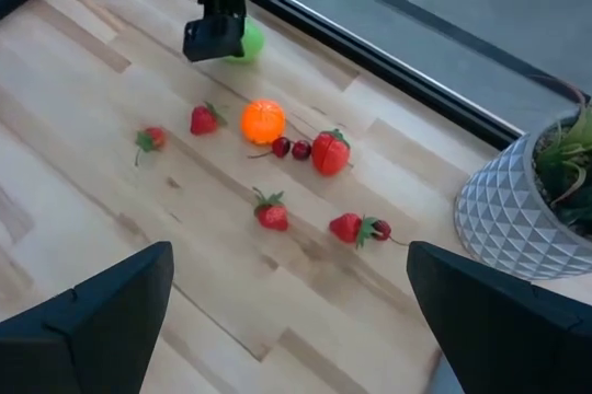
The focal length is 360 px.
In this picture, the berry at <302, 148> is left of the gripper or right? -> right
What distance lies between the white pot at <513, 234> and the tips of the gripper? -> around 28.5 centimetres
How far must the end effector move forward until its tips are level with the berry at <302, 148>? -> around 30.9 centimetres
Test item: indicate whether the red toy fruit at <330, 148> is located left or right of the gripper. -> right
After going 20 centimetres forward, am I still short of the red toy fruit at <330, 148>? -> yes
